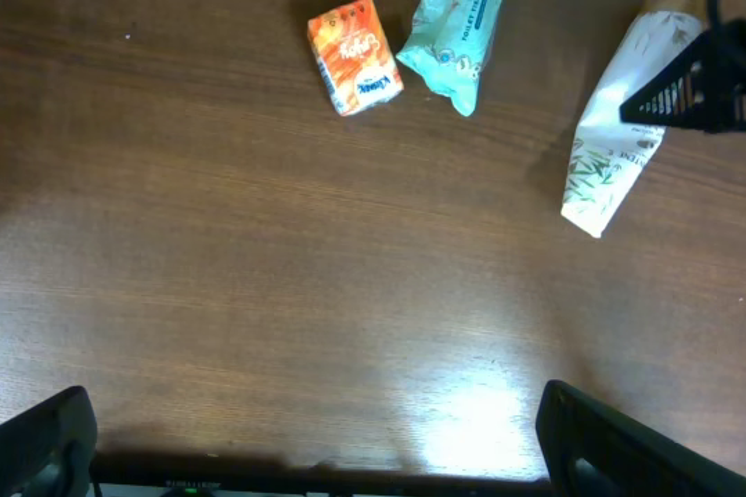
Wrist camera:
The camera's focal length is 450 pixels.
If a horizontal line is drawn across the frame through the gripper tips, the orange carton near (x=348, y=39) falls above it.
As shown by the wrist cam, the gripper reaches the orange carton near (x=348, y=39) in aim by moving up.
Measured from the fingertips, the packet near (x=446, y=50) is 32 cm away.
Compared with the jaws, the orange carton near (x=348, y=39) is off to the right.
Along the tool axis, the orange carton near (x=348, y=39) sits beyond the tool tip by 30 cm.
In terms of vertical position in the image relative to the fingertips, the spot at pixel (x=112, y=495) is further down.
